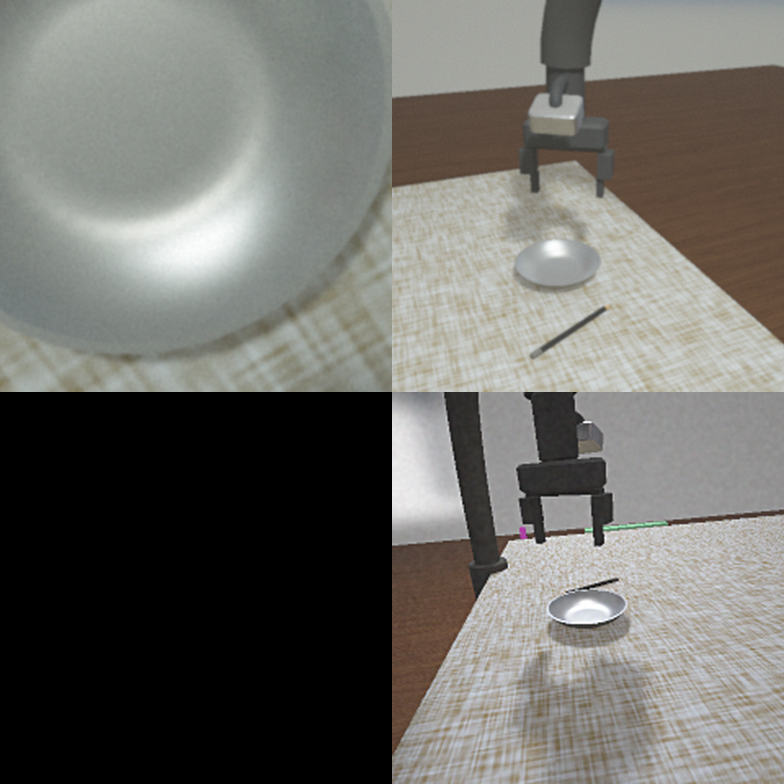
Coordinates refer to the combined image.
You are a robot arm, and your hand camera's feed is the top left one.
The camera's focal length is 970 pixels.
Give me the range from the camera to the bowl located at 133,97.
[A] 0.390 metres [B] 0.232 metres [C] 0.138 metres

[B] 0.232 metres

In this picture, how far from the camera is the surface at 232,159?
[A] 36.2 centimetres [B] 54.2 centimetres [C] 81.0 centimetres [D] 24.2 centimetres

[D] 24.2 centimetres

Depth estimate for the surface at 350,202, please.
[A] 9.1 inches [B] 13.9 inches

[A] 9.1 inches

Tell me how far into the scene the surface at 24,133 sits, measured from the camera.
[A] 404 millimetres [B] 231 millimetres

[B] 231 millimetres

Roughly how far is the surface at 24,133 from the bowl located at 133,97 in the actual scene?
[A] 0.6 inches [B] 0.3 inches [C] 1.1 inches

[C] 1.1 inches

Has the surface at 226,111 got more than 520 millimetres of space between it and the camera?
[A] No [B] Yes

[A] No

